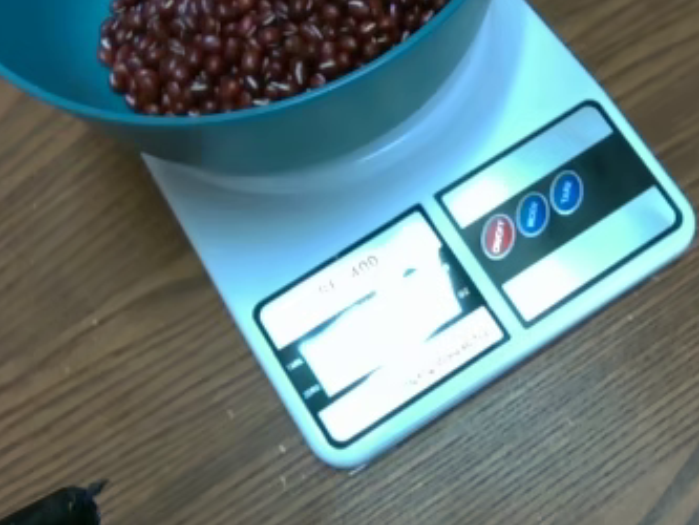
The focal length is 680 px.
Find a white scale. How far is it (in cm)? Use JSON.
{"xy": [406, 263], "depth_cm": 23.1}
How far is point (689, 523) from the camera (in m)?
0.22
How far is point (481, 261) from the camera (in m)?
0.23
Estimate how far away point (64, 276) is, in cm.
25.9
